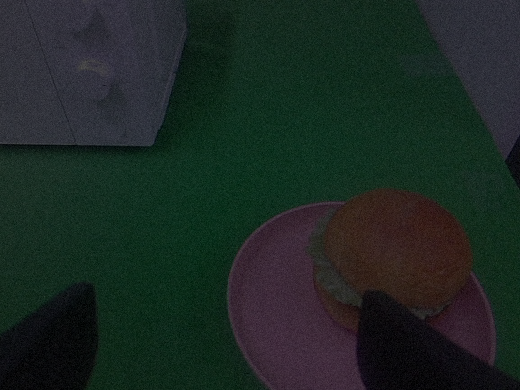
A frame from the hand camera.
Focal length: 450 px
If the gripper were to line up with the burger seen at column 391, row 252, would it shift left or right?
right

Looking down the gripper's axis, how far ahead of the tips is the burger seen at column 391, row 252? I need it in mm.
188

